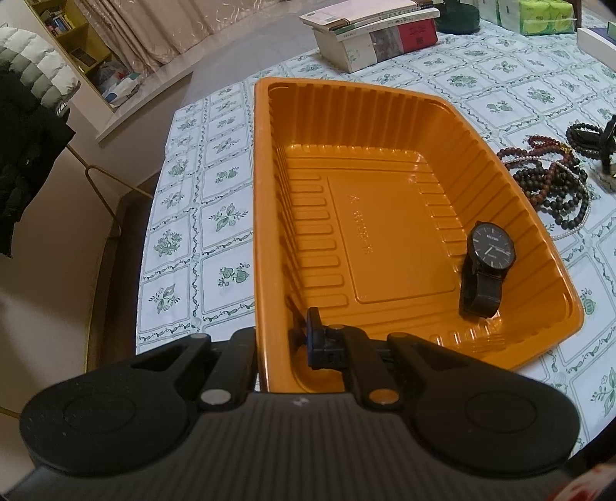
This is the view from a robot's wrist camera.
| depth at the spot at 82,130 | 110.8 centimeters. |
| the spot at 313,71 or the spot at 98,239 nearer camera | The spot at 313,71. |
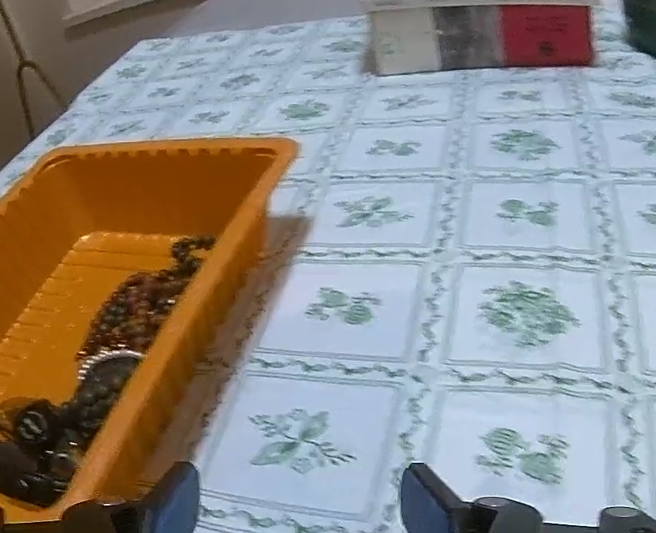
| depth at the spot at 419,210 | 37.4 centimeters. |
| the spot at 247,427 or the spot at 8,181 nearer camera | The spot at 247,427. |
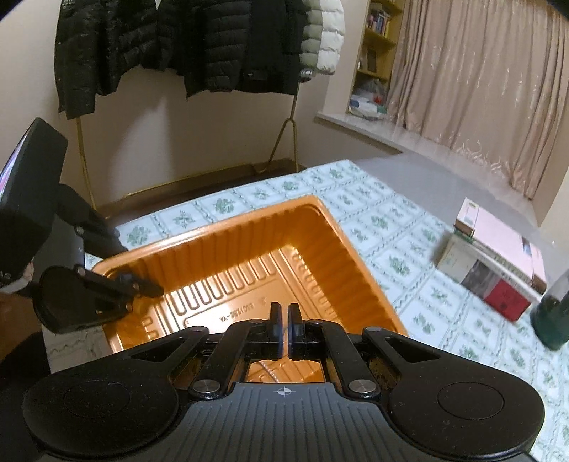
| depth at the spot at 320,107 | 157.6 centimeters. |
| the spot at 408,279 or the spot at 306,159 nearer camera | The spot at 408,279. |
